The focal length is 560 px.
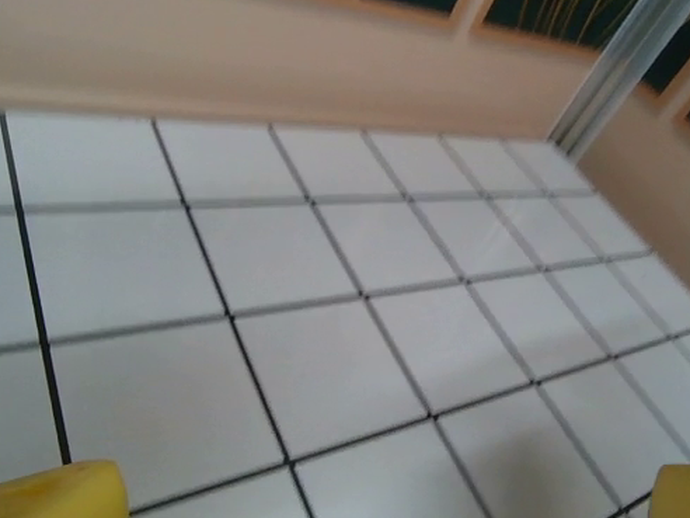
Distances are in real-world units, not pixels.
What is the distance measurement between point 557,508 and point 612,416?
0.356ft

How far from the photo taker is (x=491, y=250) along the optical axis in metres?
0.495

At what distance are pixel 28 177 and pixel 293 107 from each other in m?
0.247

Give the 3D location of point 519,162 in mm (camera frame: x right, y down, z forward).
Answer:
(203, -112, 639)

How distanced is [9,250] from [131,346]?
92 mm

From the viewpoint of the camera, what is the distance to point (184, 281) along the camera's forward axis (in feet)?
1.158

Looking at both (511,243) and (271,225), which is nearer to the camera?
(271,225)

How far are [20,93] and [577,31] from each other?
56.0cm

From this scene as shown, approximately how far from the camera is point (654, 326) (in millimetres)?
503

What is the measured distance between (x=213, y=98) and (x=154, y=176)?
0.398 ft

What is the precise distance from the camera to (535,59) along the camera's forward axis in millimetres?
632

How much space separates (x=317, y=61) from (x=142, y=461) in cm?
38.0

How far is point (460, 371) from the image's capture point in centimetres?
37.9

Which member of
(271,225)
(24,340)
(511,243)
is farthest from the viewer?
(511,243)

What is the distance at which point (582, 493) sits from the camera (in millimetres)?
340

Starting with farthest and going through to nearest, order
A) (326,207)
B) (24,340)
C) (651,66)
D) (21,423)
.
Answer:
1. (651,66)
2. (326,207)
3. (24,340)
4. (21,423)

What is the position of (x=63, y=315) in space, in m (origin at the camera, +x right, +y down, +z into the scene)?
(-0.153, 0.031, 0.309)

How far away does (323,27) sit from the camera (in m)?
0.496

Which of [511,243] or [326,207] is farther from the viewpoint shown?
[511,243]

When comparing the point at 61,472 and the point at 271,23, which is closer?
the point at 61,472

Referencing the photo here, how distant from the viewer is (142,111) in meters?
0.465

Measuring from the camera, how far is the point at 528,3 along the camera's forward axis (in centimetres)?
57.0

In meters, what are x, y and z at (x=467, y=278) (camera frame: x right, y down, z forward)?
(0.102, 0.016, 0.453)
